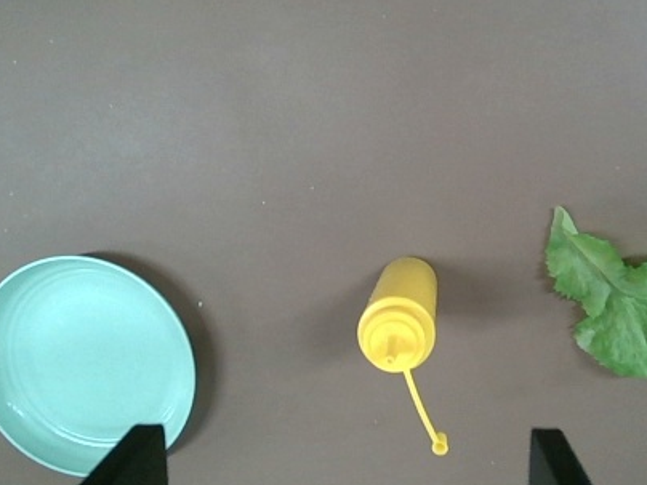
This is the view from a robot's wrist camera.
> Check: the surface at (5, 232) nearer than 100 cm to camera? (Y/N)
Y
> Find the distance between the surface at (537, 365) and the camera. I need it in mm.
505 mm
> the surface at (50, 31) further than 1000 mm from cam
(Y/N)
N
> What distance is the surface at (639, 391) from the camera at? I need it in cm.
49.2 cm
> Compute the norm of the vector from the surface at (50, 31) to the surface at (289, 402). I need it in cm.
37.3 cm
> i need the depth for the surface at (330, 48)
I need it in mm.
490 mm
